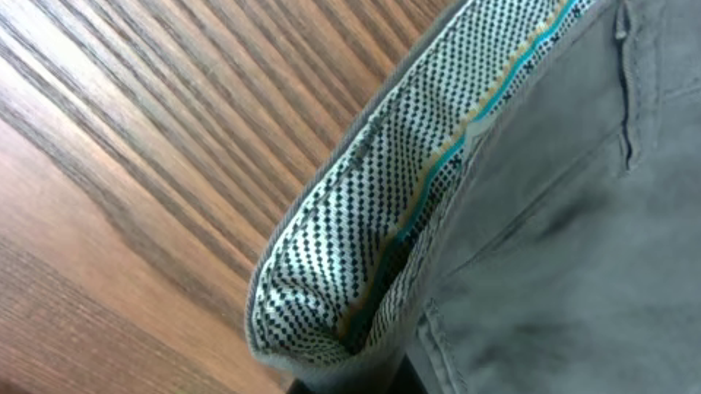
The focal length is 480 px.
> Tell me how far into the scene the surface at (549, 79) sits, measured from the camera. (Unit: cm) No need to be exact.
13
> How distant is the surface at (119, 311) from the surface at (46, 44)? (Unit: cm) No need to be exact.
10
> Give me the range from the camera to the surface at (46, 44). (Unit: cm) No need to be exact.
14
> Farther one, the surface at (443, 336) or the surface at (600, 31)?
surface at (443, 336)
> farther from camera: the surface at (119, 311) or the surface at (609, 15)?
surface at (119, 311)
